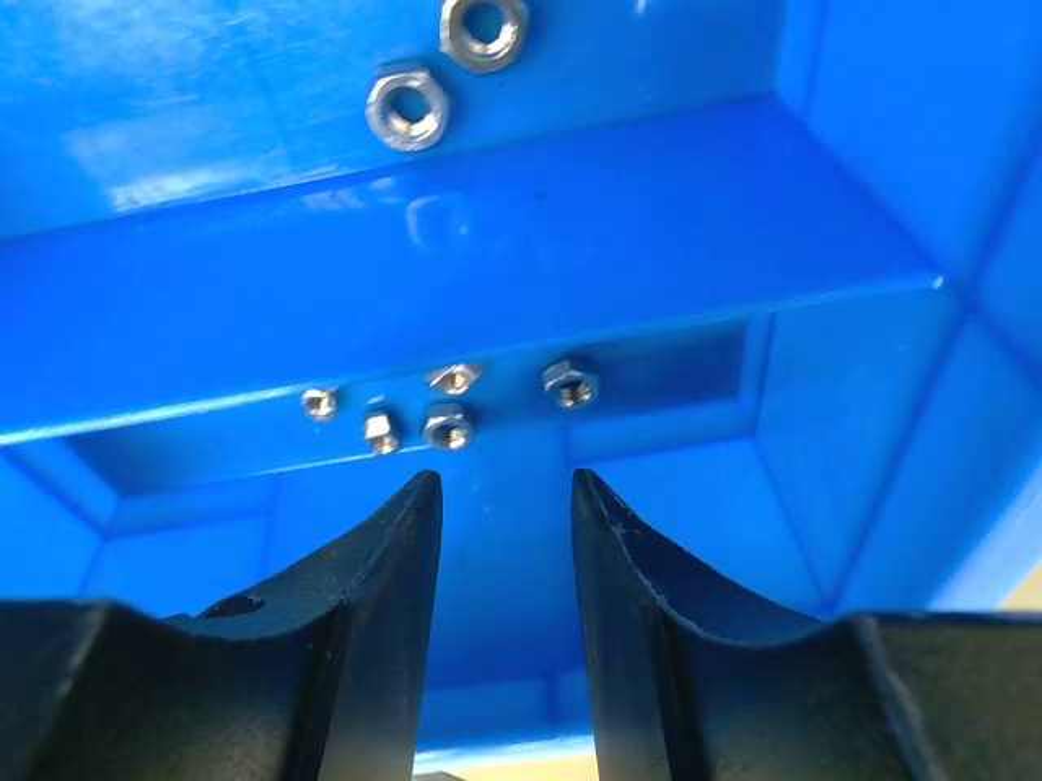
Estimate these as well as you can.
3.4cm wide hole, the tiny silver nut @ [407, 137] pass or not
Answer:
Yes
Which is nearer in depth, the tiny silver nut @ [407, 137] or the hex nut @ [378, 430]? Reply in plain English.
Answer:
When the tiny silver nut @ [407, 137] and the hex nut @ [378, 430] are compared by distance to the camera, the closer is the tiny silver nut.
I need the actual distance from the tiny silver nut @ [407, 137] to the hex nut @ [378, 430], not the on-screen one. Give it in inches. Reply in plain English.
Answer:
In the real scene, the tiny silver nut @ [407, 137] and the hex nut @ [378, 430] are separated by 3.1in, point to point.
